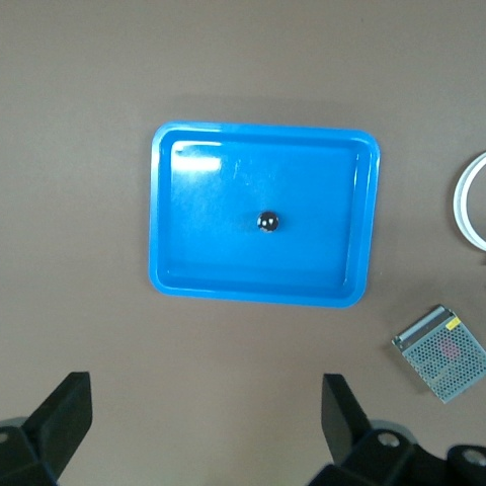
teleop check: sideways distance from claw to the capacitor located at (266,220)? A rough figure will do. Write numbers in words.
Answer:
Sixty-one millimetres to the right.
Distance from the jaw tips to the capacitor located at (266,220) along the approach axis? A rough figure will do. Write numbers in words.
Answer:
Four hundred fourteen millimetres.
